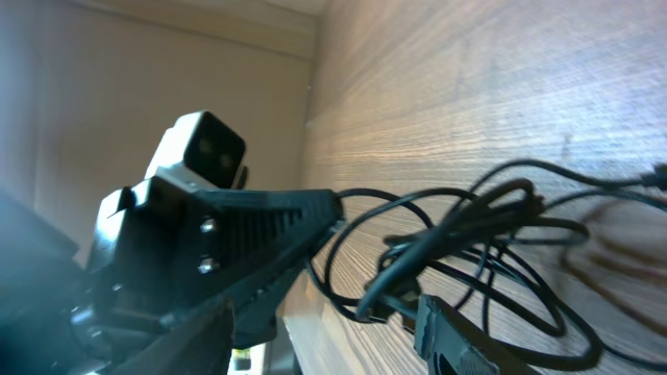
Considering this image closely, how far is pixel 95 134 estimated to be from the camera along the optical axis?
2.548 feet

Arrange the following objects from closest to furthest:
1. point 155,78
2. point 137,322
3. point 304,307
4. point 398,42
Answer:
1. point 137,322
2. point 398,42
3. point 304,307
4. point 155,78

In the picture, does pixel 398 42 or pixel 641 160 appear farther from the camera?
pixel 398 42

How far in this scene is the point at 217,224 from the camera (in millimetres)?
157

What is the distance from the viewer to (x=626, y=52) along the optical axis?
0.520 feet

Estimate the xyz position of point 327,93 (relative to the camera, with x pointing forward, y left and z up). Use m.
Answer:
(0.691, 0.005, 0.191)

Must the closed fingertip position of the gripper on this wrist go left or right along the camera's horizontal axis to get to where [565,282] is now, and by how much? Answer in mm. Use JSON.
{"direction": "right", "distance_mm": 123}

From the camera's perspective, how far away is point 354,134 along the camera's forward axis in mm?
505

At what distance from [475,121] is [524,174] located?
64 mm

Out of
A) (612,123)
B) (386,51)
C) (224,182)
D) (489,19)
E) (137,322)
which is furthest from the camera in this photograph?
(386,51)

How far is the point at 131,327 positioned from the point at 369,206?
316 mm

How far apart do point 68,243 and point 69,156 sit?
73.8 cm

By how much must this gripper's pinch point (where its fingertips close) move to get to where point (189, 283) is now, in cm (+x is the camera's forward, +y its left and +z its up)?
(4.8, 6.0, -0.6)

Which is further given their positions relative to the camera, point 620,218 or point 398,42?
point 398,42

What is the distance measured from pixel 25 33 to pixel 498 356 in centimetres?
104.0

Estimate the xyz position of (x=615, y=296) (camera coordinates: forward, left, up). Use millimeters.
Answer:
(152, -130, -50)

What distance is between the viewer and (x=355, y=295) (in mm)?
439

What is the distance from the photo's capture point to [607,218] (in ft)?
0.522

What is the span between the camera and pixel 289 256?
5.64 inches

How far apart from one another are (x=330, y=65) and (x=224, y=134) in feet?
1.693

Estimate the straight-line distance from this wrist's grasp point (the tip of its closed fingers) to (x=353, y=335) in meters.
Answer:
0.374

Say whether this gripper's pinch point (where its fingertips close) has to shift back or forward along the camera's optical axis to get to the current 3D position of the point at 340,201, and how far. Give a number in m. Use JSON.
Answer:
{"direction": "forward", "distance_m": 0.057}

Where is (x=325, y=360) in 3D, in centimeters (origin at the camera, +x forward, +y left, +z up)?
(52.7, 0.7, -27.3)

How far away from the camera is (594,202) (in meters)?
0.165

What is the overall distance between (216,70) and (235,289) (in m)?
0.785

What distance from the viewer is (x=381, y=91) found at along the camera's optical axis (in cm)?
42.9

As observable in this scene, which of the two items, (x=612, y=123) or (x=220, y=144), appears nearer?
(x=612, y=123)
